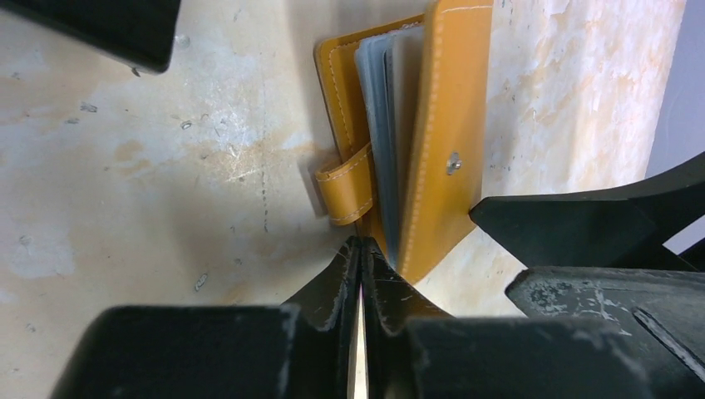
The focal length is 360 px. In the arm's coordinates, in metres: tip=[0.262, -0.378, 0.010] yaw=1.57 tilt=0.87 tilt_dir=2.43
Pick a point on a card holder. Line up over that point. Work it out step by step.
Card holder: pixel (439, 178)
Where the gripper would land: (358, 245)
Offset right in the image ≈ 0.012 m
Offset up in the image ≈ 0.032 m
Image right, in the arm's axes = (cos(yaw), sin(yaw)) = (cos(1.57), sin(1.57)) = (0.001, 1.000)
Image up, in the arm's axes = (-sin(yaw), cos(yaw)) = (-1.000, 0.001)
Move = offset right × image right + offset up × image up = 0.012 × (0.001, 1.000) + 0.032 × (-1.000, 0.001) = (-0.032, 0.012) m
Target = tip + move = (0.262, -0.378) + (-0.032, 0.012) = (0.230, -0.366) m
Length of the move = √((-0.032)² + 0.012²) = 0.034 m
Lined up to begin with (within 0.02 m)? 0.034 ≥ 0.02, so no
